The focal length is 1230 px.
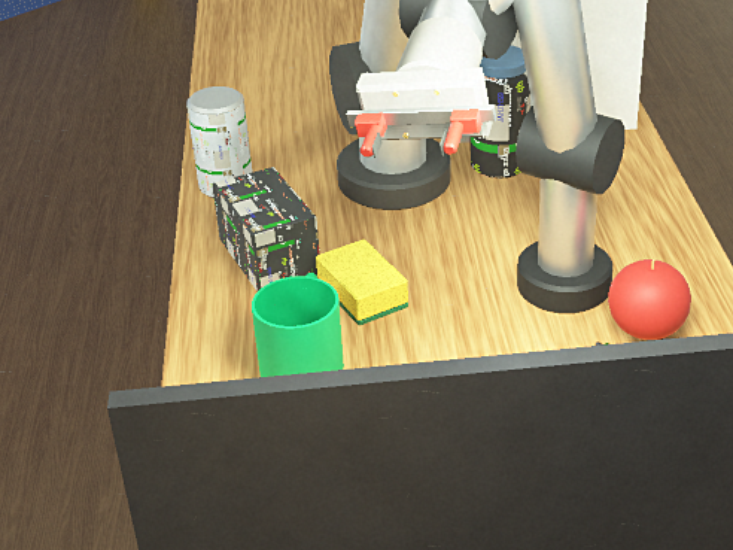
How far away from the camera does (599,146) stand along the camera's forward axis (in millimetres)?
1169

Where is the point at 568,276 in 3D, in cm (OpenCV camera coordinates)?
(21.1, 0.2, 127.7)

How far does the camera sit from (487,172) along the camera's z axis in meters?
1.504

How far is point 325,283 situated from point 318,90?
1.917 feet

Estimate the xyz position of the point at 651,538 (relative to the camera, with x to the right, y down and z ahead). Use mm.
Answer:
(263, 244, 1129)

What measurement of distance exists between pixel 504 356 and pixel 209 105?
0.584 meters

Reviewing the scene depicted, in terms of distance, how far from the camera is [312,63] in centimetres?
179.8

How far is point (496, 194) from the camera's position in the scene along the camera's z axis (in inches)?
58.34

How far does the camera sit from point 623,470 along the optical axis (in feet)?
3.527

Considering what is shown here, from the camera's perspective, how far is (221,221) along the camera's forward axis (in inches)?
55.05

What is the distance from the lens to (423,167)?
4.833 ft

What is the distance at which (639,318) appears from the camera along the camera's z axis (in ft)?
3.935

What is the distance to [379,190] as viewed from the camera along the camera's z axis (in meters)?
1.446

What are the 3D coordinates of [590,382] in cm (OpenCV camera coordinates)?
(18.5, 8.9, 101.3)
